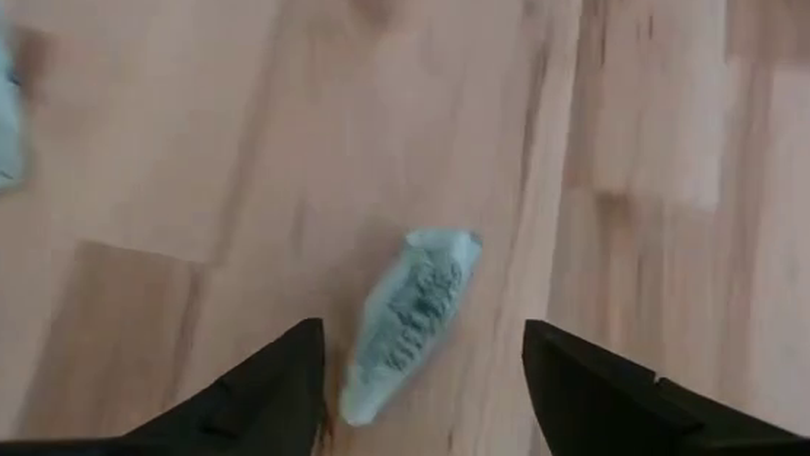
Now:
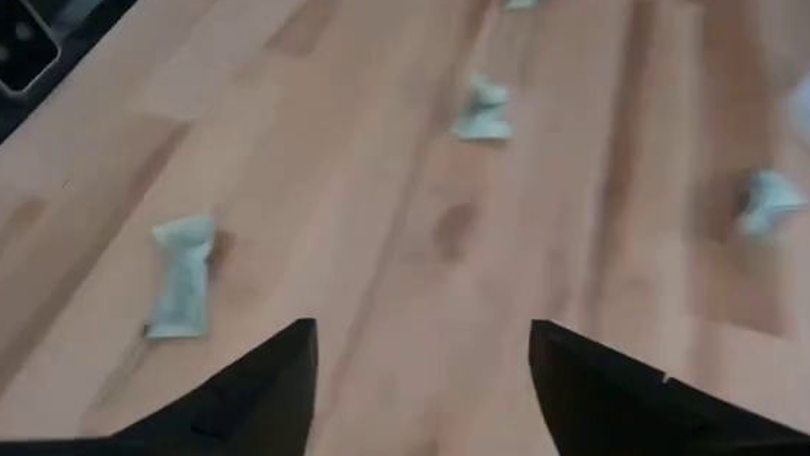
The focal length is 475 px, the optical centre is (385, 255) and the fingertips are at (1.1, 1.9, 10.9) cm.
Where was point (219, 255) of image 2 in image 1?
[30, 65]
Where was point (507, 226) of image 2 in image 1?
out of view
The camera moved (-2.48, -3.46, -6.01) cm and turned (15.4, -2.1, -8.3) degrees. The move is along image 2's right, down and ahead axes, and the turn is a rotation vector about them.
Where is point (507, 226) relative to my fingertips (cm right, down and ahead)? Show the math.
In image 1: out of view, so can't triangulate
Estimated depth ≈ 23.9 cm
Right of the camera = (x − centre x) × depth / focal length = (507 − 385) × 23.9 / 475 = 6.1 cm
Down from the camera = (y − centre y) × depth / focal length = (226 − 255) × 23.9 / 475 = -1.5 cm
Offset = (right, down, depth) − fingertips = (6.1, -1.5, 23.9) − (1.1, 1.9, 10.9) = (5.0, -3.4, 13.0) cm
Is that point where the fingertips would close? no
